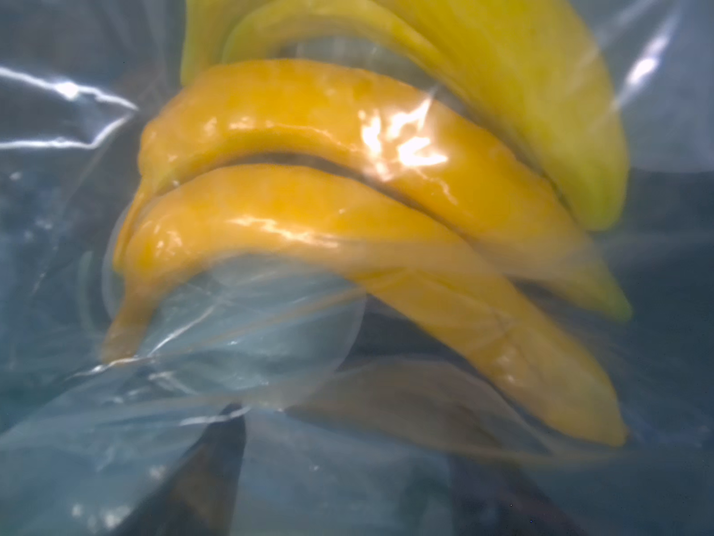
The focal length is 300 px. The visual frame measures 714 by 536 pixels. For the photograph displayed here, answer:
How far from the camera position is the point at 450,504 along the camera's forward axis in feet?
0.273

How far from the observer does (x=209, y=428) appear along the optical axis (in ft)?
0.264

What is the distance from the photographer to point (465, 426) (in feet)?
0.277

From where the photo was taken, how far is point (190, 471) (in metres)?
0.067

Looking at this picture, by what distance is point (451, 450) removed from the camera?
0.292 ft

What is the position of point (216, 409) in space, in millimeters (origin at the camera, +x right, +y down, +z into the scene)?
(-54, 50, 113)

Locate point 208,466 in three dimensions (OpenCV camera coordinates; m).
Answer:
(-0.035, 0.044, 0.070)

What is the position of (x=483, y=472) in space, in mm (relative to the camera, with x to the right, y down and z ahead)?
(30, 45, 76)

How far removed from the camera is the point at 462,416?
9.7 centimetres

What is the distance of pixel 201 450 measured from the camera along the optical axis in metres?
0.072

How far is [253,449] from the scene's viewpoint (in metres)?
0.095

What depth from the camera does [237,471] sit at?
0.084 meters

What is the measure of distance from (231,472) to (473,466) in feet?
0.207
